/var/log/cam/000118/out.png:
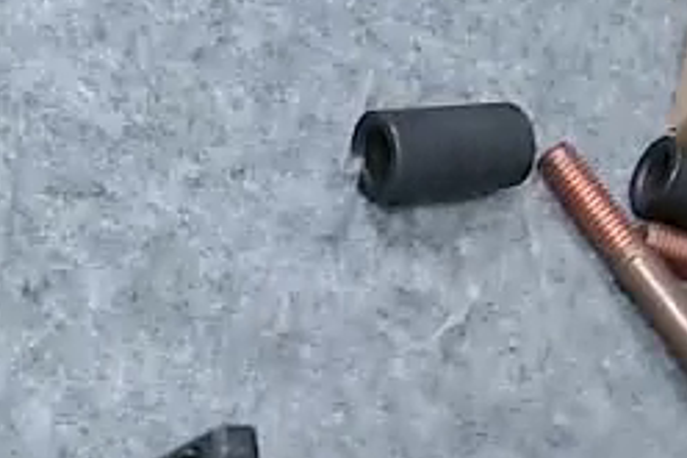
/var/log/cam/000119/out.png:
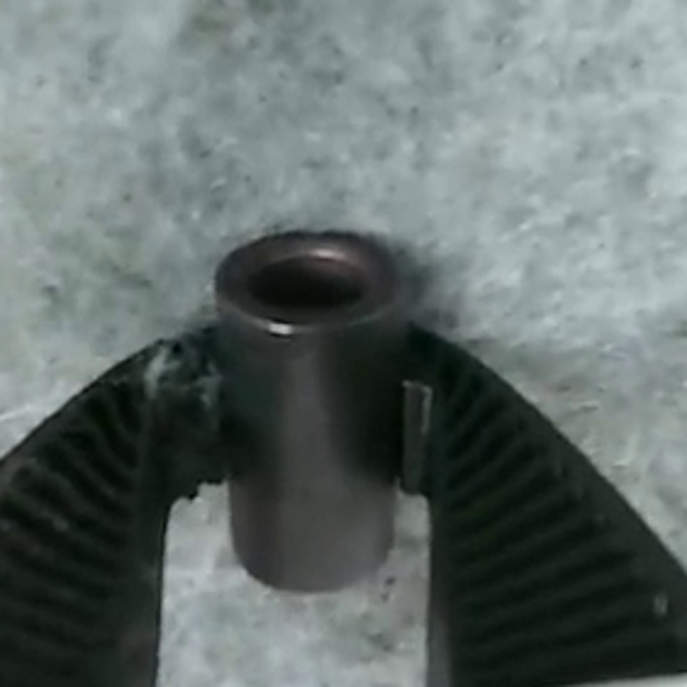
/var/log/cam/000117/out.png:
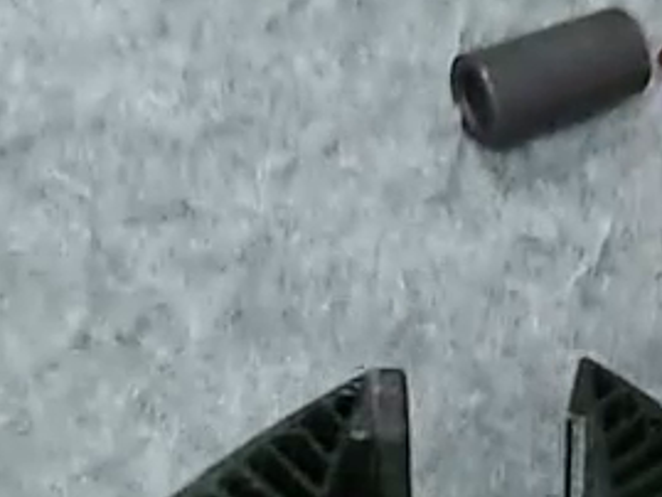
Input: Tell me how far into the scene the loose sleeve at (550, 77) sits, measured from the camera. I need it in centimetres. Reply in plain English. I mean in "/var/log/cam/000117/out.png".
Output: Depth: 21.1 centimeters.
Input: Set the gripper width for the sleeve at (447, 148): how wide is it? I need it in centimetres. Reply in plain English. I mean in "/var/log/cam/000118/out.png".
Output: That'd be about 2.0 centimeters.
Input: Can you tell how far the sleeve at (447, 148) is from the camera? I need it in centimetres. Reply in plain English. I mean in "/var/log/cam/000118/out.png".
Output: Roughly 25.9 centimeters.
